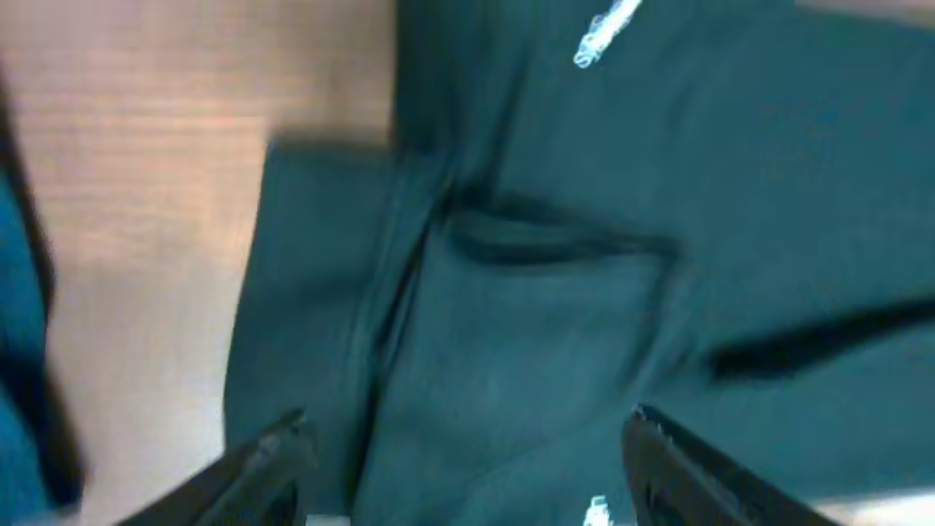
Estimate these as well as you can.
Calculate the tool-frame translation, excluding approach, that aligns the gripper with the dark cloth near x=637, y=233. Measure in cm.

9.7 cm right / 3.3 cm down

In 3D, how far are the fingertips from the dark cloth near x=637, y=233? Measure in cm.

21.2 cm

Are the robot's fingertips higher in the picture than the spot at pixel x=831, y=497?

yes

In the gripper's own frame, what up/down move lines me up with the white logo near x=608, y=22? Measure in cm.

7.7 cm up

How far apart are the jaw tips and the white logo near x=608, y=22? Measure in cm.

25.4 cm

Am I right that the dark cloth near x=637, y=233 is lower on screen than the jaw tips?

no

